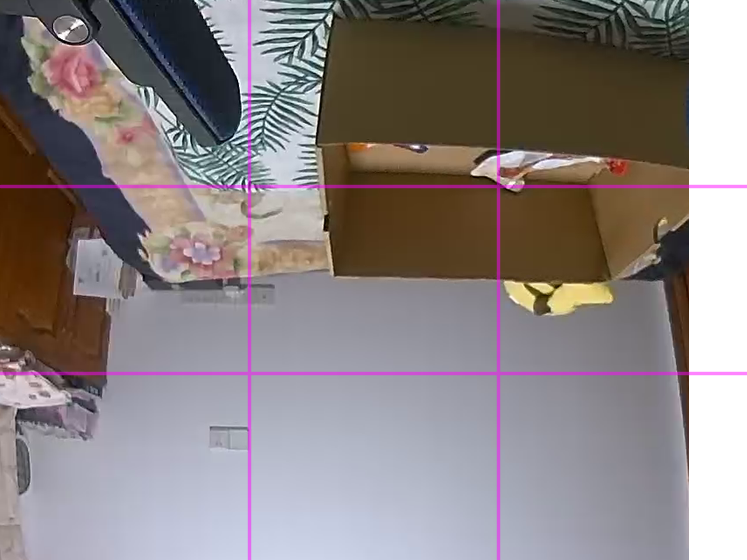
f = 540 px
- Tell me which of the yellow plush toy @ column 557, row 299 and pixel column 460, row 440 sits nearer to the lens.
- The yellow plush toy @ column 557, row 299
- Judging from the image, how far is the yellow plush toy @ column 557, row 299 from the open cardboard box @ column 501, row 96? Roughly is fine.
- 37 inches
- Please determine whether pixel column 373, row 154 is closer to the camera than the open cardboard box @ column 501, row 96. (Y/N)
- N
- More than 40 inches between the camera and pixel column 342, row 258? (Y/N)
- N
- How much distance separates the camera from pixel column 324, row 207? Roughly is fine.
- 16 inches
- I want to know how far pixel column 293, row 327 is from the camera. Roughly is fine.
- 90 inches
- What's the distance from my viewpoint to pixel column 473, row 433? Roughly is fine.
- 83 inches
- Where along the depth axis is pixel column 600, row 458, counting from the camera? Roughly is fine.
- 80 inches
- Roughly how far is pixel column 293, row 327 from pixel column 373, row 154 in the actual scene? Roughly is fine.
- 70 inches
